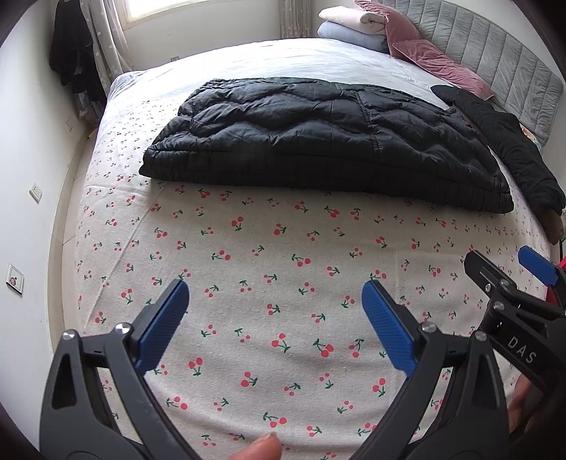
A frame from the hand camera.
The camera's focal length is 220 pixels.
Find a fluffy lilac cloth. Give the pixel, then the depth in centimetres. no fluffy lilac cloth in this image
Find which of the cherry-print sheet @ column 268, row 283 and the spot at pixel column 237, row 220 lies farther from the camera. spot at pixel column 237, row 220
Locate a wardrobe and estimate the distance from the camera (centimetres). can't see any wardrobe
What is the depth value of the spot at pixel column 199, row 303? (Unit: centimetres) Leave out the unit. 18.9
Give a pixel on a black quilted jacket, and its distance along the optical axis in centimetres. column 318, row 141, 21.8 cm
